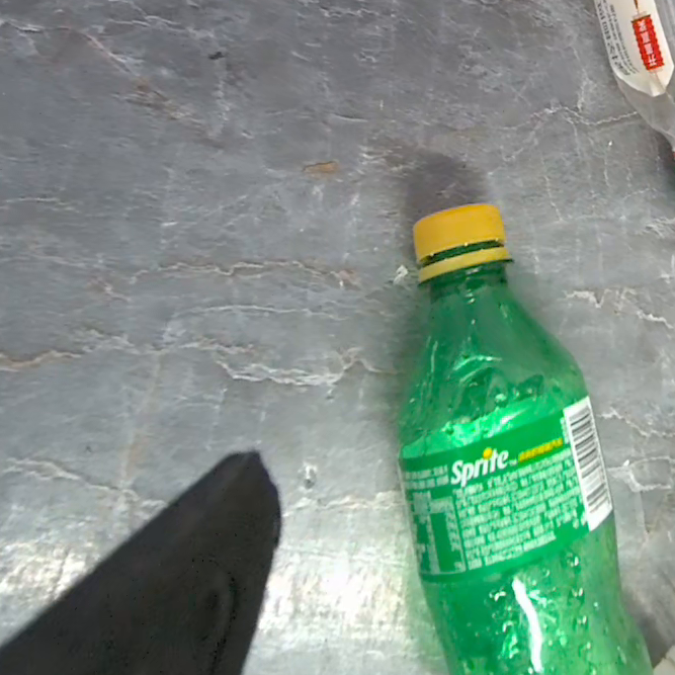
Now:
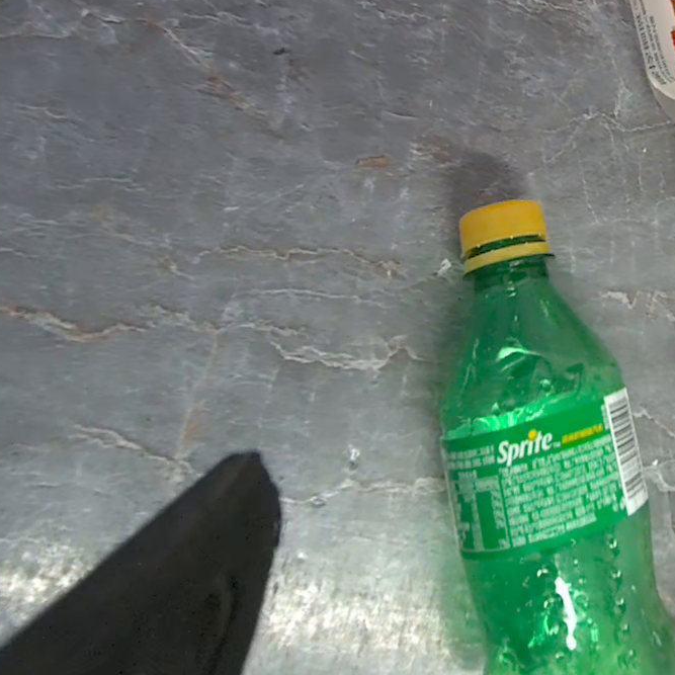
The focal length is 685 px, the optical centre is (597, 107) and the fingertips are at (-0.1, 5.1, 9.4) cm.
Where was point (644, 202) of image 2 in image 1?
[610, 198]
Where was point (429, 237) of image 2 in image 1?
[383, 244]
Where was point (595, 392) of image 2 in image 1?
[554, 404]
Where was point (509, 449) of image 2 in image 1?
[464, 468]
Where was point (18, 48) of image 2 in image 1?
out of view
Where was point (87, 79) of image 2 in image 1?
[5, 93]
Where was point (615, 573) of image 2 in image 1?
[577, 591]
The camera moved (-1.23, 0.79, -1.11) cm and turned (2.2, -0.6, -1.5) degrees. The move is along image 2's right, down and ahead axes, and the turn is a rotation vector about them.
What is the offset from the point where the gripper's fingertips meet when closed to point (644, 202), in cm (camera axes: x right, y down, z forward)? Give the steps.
In image 1: (610, 198)
Lens distortion: small
Corrected for the turn = (610, 198) rotated by (-2.2, 0.6, 1.5) degrees = (615, 225)
Shift in x = 615 - 644 = -29 px
Pixels from centre = 615 - 597 = 18 px
Depth = (focal length * move right - pixels from centre * move ahead) / shift = (685 * (-1.23) - 18 * (-1.11)) / (-29) = (-842.55 - (-19.98)) / (-29) = -822.57 / (-29) = 28.4 cm
Right of the camera ≈ 2.0 cm
Down from the camera ≈ 3.7 cm
Offset = (right, down, depth) - fingertips = (2.0, 3.7, 28.4) - (-0.1, 5.1, 9.4) = (2.1, -1.4, 19.0) cm
If I closed now, would that point be between the fingertips? no
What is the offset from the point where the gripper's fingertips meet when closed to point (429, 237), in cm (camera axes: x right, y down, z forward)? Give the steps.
In image 1: (383, 244)
Lens distortion: small
Corrected for the turn = (383, 244) rotated by (-2.2, 0.6, 1.5) degrees = (385, 265)
Shift in x = 385 - 429 = -44 px
Pixels from centre = 385 - 597 = -212 px
Depth = (focal length * move right - pixels from centre * move ahead) / shift = (685 * (-1.23) - (-212) * (-1.11)) / (-44) = (-842.55 - 235.32) / (-44) = -1077.87 / (-44) = 24.5 cm
Right of the camera ≈ -6.0 cm
Down from the camera ≈ 4.3 cm
Offset = (right, down, depth) - fingertips = (-6.0, 4.3, 24.5) - (-0.1, 5.1, 9.4) = (-5.9, -0.8, 15.1) cm
If I closed now, would that point be between the fingertips? no
